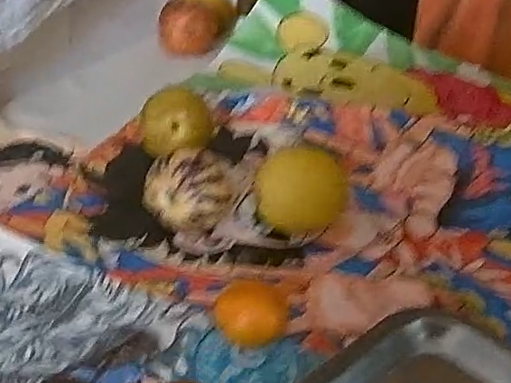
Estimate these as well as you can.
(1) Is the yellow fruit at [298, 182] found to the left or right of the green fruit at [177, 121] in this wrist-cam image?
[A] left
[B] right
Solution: B
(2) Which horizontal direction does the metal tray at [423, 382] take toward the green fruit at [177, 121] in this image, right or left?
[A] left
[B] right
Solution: A
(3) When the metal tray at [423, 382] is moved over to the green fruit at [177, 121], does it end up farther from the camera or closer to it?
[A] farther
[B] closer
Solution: A
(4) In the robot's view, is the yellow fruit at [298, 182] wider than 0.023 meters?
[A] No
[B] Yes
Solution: B
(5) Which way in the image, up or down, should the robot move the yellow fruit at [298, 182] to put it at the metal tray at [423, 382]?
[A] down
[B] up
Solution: A
